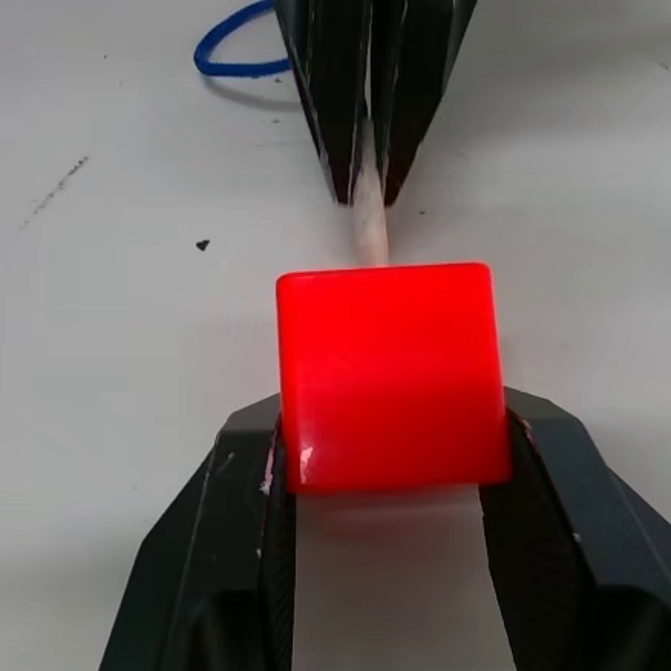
Prompt: How much jaw opening does the red block at (391, 366) require? Round it.
Response: 3 centimetres.

